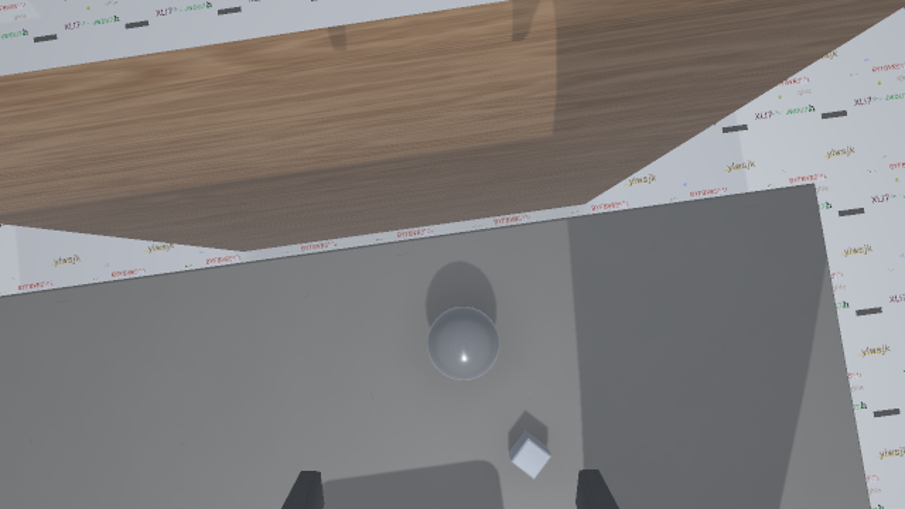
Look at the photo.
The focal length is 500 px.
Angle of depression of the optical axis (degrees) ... 87
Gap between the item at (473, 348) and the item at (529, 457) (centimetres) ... 6.2
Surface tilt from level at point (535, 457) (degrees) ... 1
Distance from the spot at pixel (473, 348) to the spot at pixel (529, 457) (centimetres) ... 10.5
